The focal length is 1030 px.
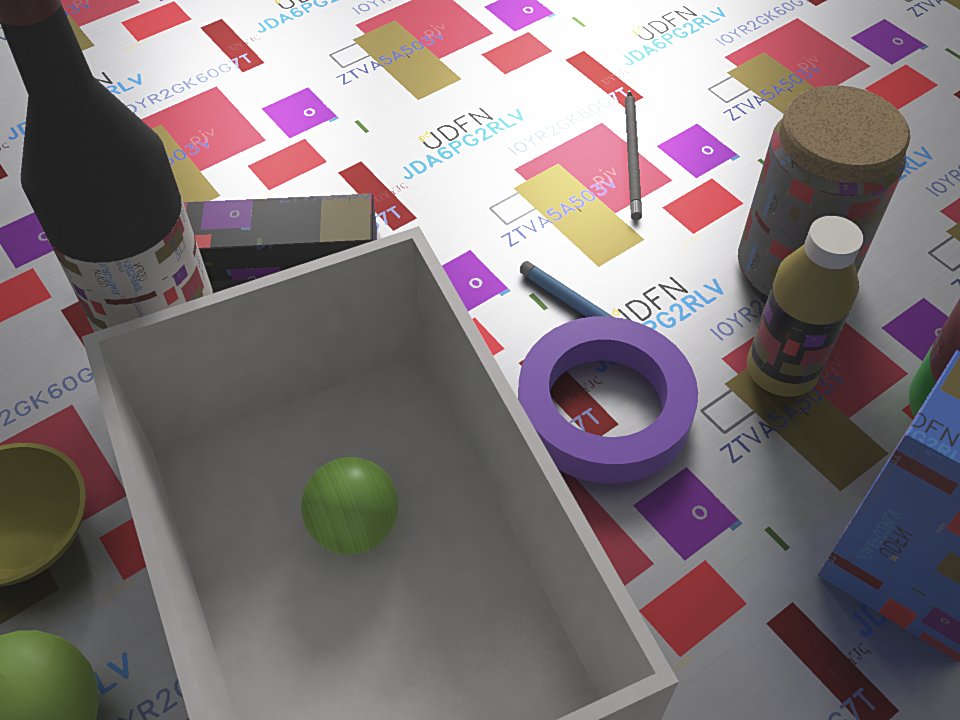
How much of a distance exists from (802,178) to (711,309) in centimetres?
12.2

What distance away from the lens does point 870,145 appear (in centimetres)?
63.0

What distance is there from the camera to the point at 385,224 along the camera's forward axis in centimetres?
77.7

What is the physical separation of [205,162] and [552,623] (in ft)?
1.520

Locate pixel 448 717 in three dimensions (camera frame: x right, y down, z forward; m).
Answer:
(-0.017, 0.194, 0.557)

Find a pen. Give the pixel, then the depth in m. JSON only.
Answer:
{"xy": [561, 290], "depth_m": 0.725}

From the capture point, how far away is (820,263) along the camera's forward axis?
1.948 feet

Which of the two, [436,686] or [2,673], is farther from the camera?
[436,686]

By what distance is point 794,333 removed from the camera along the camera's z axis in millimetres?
633

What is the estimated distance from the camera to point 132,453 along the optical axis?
52.9 cm

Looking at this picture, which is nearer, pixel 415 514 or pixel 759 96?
pixel 415 514

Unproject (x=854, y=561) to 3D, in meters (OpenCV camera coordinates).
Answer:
(0.210, 0.113, 0.575)

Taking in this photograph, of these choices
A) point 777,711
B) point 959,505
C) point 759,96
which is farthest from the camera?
point 759,96

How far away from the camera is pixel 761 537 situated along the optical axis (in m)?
0.623

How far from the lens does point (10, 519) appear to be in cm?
62.8

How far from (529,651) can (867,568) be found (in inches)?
7.63

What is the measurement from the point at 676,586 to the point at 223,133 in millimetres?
510

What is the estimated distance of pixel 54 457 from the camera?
0.625m
